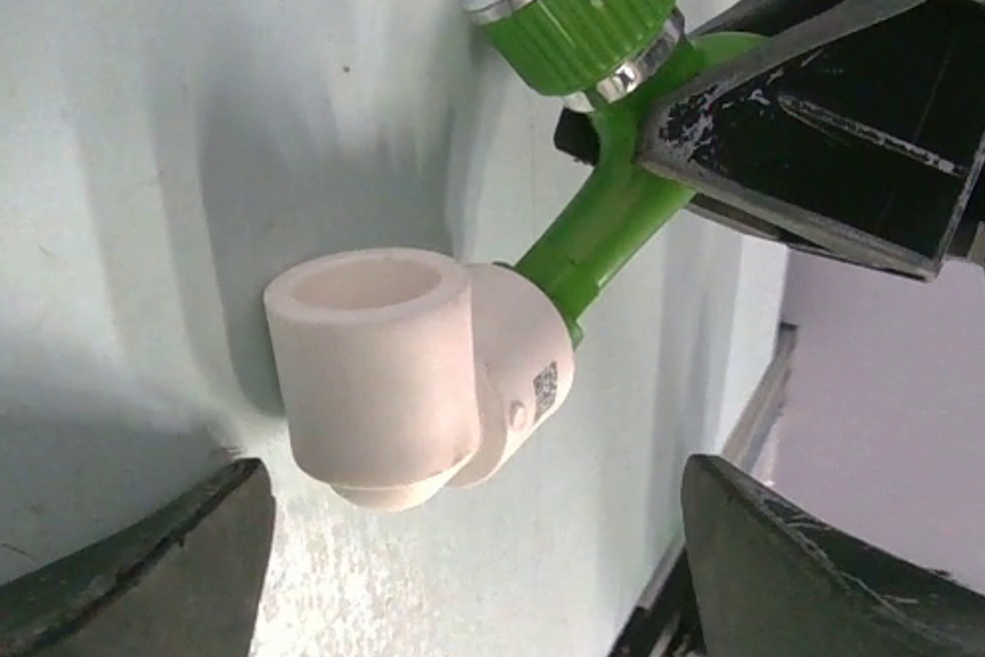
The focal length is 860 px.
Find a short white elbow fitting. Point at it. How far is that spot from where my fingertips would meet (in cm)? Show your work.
Where the fingertips would meet: pixel (465, 472), depth: about 14.9 cm
Short white elbow fitting: pixel (422, 343), depth: about 13.2 cm
Ahead = object depth - fingertip depth = 13.2 - 14.9 = -1.7 cm
Right of the fingertips: about -0.6 cm
Down from the fingertips: about -2.2 cm
Distance = sqrt(ahead^2 + right^2 + down^2) = sqrt((-1.7)^2 + (-0.6)^2 + (-2.2)^2) = 2.8 cm
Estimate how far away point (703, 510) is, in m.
0.134
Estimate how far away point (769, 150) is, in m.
0.182
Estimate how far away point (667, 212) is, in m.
0.191
